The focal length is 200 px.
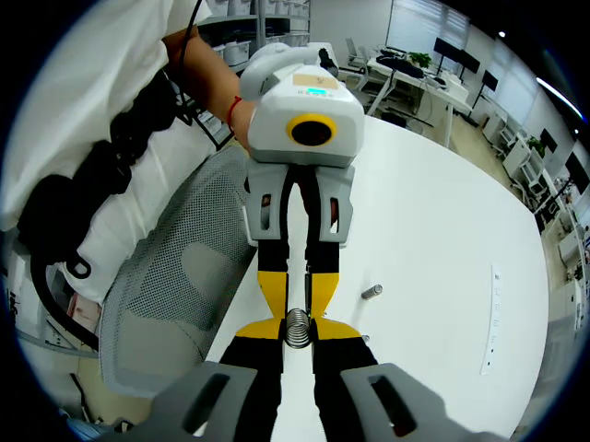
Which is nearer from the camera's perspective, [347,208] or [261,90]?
[261,90]

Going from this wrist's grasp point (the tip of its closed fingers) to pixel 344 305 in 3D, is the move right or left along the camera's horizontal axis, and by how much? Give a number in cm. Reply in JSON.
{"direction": "right", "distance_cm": 7.1}

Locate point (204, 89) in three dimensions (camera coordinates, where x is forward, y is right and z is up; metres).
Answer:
(0.192, -0.130, 0.189)

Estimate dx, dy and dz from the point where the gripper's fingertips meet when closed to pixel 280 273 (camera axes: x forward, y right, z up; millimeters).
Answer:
(9, -17, 30)

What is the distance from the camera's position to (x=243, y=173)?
318 mm

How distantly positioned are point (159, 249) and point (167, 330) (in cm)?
12.8

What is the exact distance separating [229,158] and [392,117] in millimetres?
2269

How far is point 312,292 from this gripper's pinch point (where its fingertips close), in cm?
1.9

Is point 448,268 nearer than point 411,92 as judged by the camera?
Yes

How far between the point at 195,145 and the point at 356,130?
0.745ft

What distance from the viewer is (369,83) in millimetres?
1618

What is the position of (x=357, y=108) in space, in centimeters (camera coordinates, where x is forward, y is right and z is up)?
(8.7, 3.1, 6.5)

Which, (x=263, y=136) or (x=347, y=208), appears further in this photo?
(x=347, y=208)

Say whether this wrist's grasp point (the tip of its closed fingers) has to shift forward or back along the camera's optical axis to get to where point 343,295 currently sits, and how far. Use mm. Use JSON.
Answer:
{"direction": "forward", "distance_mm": 180}

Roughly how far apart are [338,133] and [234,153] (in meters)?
0.237

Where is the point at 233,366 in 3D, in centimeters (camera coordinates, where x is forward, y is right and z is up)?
(5.5, -2.4, -5.1)

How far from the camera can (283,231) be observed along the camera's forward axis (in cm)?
14.3

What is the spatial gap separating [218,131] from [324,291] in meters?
1.870

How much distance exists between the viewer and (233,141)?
5.625 ft

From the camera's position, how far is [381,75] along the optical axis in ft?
4.883

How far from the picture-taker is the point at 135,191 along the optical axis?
0.481 feet

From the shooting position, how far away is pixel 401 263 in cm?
33.2

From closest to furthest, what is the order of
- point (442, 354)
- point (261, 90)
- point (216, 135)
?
point (261, 90), point (442, 354), point (216, 135)

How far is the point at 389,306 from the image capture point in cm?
29.3

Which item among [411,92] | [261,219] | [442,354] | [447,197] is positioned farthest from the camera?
[411,92]

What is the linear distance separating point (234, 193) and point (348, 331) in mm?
297

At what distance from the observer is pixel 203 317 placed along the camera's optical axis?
295 mm
